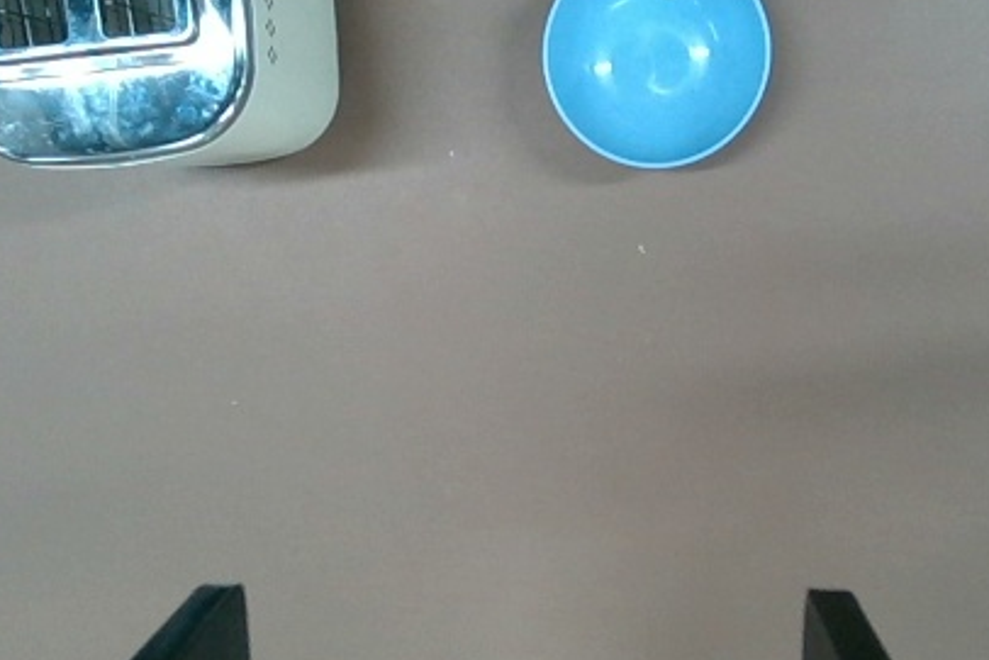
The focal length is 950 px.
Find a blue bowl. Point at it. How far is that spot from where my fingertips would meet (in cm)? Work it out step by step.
Where the fingertips would meet: at (525, 647), depth ≈ 16.4 cm
Blue bowl: at (656, 30), depth ≈ 58.9 cm
Ahead = object depth − fingertip depth = 58.9 − 16.4 = 42.5 cm
Right of the fingertips ≈ 5.5 cm
Down from the fingertips ≈ -22.5 cm
Total distance = √(ahead² + right² + down²) = √(42.5² + 5.5² + (-22.5)²) = 48.4 cm
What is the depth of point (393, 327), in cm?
63.9
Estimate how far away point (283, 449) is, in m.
0.651
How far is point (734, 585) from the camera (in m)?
0.659
